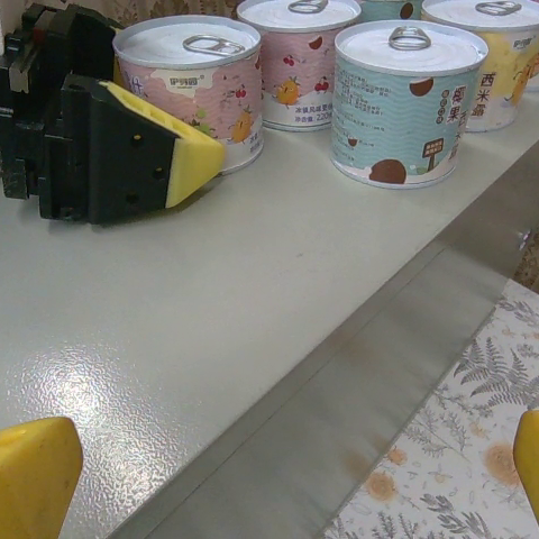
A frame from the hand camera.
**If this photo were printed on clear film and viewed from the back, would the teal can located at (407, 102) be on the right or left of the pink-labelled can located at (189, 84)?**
left

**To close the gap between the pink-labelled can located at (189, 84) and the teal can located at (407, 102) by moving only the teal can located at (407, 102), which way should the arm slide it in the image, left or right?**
left

